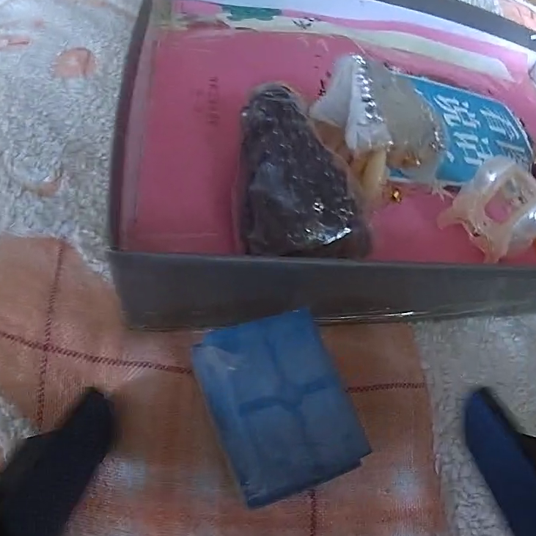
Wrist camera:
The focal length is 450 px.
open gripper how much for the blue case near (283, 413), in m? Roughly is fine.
approximately 0.03 m
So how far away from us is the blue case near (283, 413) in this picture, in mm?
approximately 99 mm
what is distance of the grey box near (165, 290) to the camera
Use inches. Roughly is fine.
approximately 4 in
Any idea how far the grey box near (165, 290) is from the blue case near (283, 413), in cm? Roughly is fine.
approximately 4 cm
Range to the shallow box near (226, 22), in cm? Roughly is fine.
approximately 23 cm
